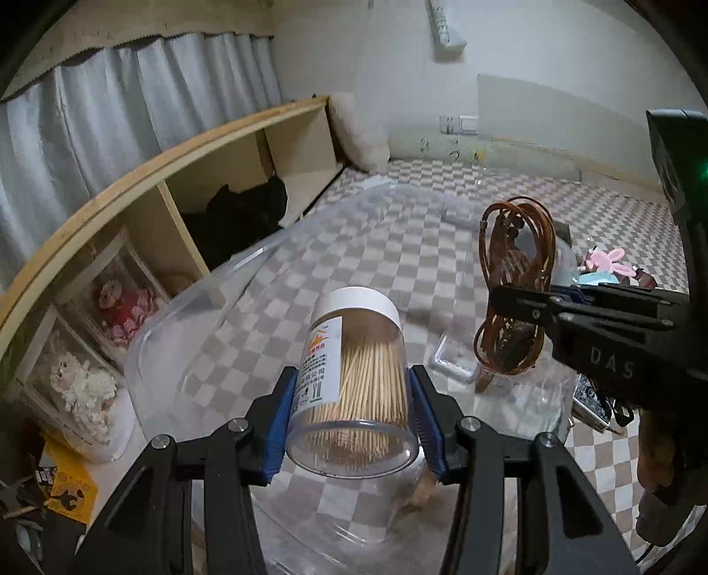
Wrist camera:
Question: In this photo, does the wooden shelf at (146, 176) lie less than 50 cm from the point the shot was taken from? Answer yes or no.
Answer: yes

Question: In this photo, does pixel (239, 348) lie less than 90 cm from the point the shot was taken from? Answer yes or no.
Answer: yes

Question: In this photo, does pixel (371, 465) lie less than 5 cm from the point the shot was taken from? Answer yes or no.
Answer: no

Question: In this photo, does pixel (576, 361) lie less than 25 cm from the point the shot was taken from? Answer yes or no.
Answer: yes

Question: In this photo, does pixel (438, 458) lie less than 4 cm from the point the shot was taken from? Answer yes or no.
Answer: no

